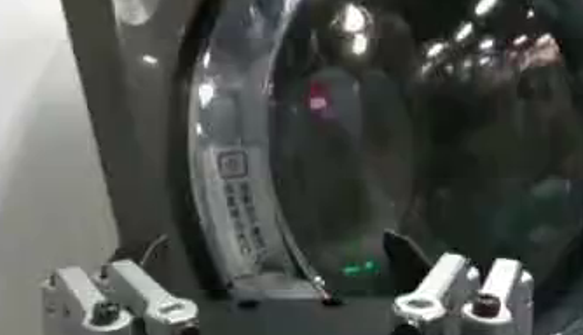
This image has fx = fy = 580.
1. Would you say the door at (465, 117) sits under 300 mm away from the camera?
no
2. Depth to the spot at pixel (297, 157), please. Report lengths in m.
That's 0.565 m.
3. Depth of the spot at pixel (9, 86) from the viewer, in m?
Approximately 1.175 m.
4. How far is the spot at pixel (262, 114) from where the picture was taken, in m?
0.507 m from the camera.
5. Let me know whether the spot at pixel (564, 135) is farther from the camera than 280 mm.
yes
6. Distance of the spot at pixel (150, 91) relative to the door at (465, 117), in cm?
Roughly 32.8 cm.
